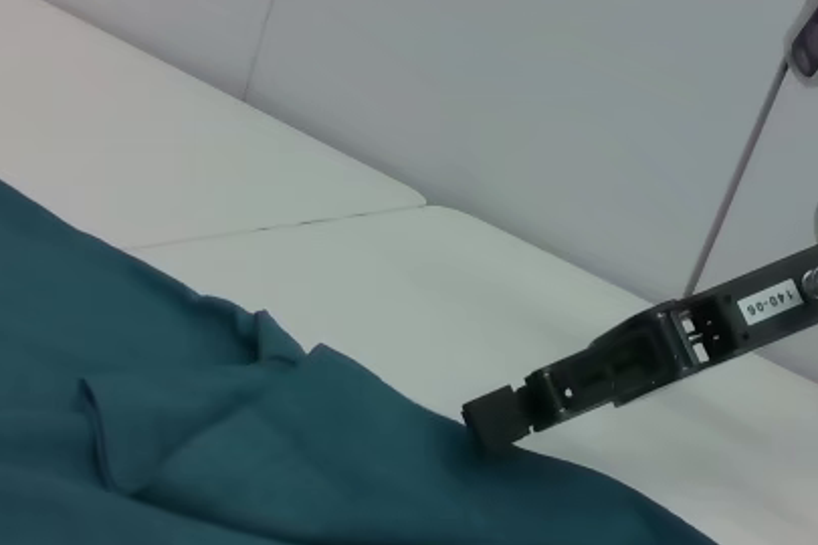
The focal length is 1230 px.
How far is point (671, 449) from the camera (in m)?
0.586
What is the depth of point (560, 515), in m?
0.440
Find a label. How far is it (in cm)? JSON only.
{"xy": [778, 297], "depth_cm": 44.1}
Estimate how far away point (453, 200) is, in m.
0.879
